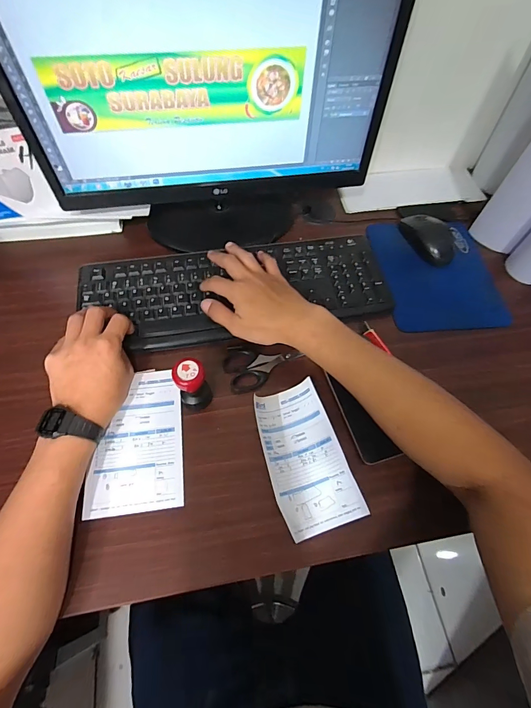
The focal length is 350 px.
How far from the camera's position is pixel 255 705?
1.380ft

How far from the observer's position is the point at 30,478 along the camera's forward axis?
33.9 centimetres

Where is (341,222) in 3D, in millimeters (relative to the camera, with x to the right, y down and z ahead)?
(133, -230, 612)

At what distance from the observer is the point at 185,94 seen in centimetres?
39.8

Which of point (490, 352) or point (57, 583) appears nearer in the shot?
point (57, 583)

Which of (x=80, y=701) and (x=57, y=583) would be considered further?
(x=80, y=701)

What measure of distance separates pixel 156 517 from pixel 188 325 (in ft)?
0.785

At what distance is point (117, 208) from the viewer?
517 mm

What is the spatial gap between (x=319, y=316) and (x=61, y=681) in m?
1.129

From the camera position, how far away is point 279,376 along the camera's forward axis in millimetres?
453

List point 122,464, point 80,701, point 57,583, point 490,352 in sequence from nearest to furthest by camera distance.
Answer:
point 57,583, point 122,464, point 490,352, point 80,701

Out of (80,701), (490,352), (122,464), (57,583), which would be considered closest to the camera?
(57,583)

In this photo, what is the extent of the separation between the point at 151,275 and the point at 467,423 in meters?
0.436

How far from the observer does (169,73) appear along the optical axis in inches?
14.95

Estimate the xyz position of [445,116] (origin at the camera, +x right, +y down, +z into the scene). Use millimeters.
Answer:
(318, -418, 618)

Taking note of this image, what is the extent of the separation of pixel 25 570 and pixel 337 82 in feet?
1.966

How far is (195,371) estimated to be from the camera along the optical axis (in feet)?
1.235

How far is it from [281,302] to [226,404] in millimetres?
145

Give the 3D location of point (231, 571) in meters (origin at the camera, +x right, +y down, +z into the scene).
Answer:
(-0.035, 0.221, 0.357)

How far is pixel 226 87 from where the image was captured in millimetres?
399

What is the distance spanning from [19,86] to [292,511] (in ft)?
1.740

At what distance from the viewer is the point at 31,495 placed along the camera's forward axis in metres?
0.329

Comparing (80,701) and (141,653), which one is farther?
(80,701)
